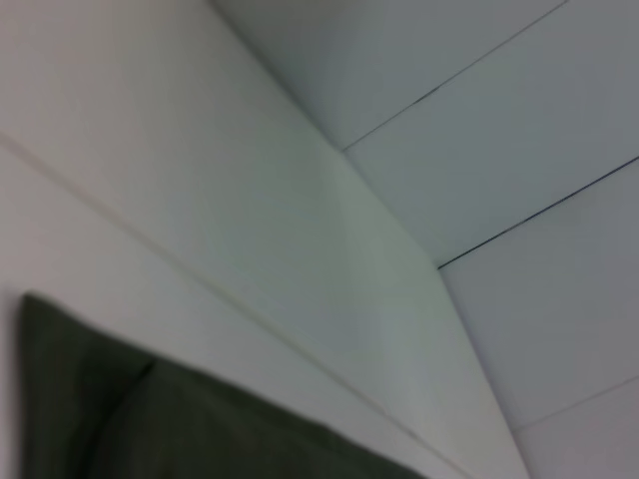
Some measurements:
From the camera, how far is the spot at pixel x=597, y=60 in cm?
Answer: 96.4
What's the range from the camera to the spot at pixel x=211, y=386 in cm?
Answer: 33.0
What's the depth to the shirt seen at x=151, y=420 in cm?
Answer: 26.2
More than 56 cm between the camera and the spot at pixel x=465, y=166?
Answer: Yes.
